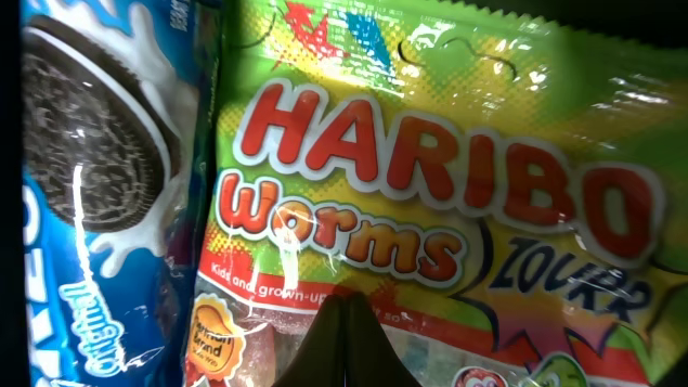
[INFO] estimated depth of the point at (176, 286): 10.2 cm
[INFO] d(the point at (417, 101), the point at (105, 342)): 10.7 cm
[INFO] depth at the point at (417, 101): 9.1 cm
